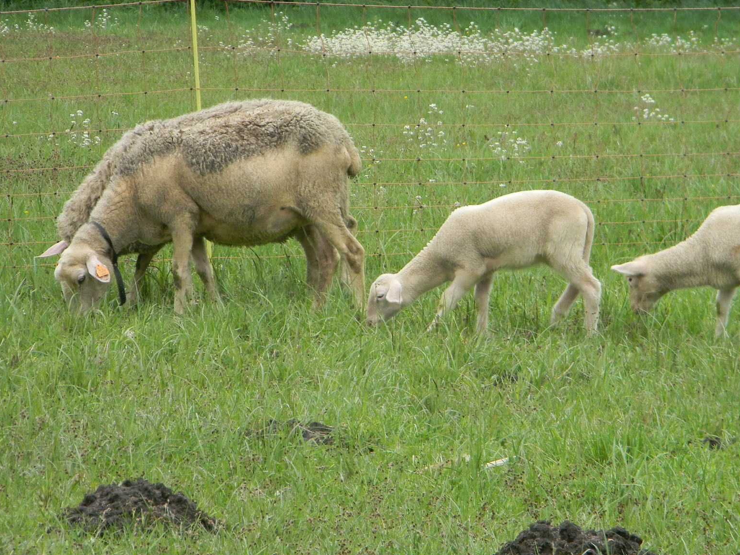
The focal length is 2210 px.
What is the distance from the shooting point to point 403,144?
22.2 metres

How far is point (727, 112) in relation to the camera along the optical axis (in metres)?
24.8

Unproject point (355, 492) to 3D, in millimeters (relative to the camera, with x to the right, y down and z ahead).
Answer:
(-64, 973, 9998)

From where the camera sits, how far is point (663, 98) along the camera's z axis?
88.3 feet

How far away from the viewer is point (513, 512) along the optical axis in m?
9.78

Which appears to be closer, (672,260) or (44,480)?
(44,480)

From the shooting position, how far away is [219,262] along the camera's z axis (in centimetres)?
1758

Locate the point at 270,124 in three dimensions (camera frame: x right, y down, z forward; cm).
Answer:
(-70, -108, 1559)

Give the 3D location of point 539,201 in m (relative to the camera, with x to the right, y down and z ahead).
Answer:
(1.14, -0.51, 14.89)

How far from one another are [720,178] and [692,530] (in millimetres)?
11697

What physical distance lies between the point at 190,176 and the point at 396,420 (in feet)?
14.1

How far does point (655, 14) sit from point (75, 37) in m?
11.9

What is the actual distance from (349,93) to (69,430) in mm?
14208

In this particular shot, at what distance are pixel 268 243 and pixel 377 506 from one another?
273 inches

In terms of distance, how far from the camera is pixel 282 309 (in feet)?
49.0

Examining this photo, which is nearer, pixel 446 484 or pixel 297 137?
pixel 446 484

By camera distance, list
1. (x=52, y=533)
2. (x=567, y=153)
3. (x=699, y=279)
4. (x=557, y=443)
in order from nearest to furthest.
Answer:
(x=52, y=533), (x=557, y=443), (x=699, y=279), (x=567, y=153)

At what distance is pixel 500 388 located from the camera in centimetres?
1275

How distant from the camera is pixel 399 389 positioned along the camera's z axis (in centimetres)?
1239

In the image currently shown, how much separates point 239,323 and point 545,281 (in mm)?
3535

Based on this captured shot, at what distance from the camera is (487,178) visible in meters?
20.8

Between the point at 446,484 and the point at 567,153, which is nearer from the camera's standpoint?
the point at 446,484

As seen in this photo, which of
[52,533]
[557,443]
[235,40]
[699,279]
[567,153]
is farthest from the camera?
[235,40]
